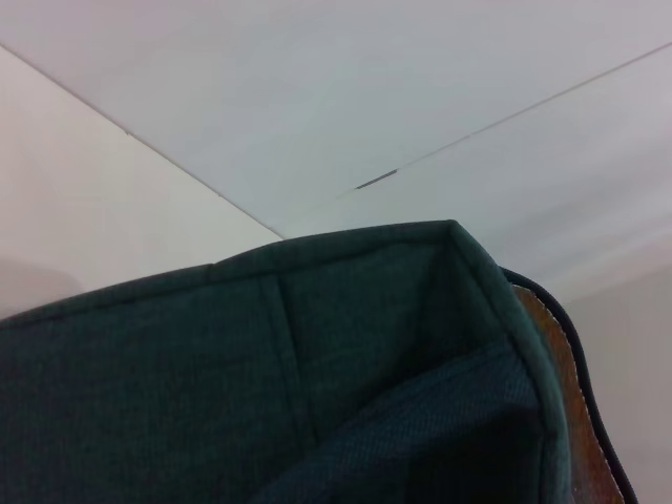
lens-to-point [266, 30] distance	39.4 centimetres
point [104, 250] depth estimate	37.0 centimetres
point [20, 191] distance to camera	31.9 centimetres
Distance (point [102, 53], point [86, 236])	10.9 centimetres
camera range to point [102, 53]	37.5 centimetres
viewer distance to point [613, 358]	148.1 centimetres
